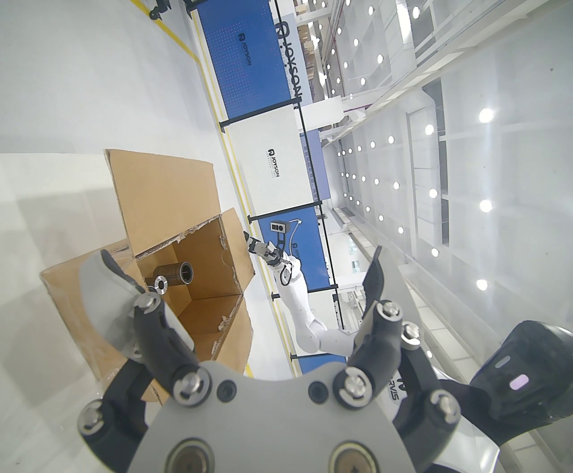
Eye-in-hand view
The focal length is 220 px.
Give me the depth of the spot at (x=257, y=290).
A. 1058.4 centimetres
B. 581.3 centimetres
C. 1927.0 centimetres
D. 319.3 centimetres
D. 319.3 centimetres
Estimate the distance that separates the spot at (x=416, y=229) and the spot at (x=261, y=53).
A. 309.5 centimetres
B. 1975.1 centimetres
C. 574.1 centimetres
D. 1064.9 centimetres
C. 574.1 centimetres
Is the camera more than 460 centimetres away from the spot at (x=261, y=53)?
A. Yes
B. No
B. No
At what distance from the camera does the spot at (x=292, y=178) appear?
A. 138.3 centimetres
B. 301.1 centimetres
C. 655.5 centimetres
B. 301.1 centimetres
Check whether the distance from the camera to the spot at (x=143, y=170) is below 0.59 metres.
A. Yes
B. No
A. Yes
